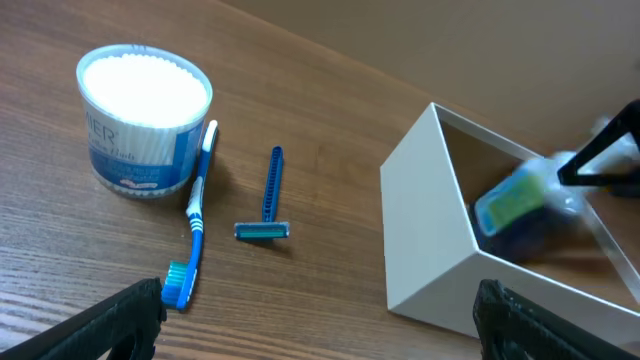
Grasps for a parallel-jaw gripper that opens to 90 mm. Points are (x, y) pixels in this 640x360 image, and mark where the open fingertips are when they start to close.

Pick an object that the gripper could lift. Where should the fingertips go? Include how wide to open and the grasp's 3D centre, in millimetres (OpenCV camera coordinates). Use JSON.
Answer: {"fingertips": [[72, 107], [211, 126]], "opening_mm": 90, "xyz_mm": [-126, -46, 236]}

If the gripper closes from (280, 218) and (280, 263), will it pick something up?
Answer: Yes

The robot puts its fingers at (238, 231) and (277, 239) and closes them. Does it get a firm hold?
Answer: No

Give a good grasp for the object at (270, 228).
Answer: [[255, 252], [260, 219]]

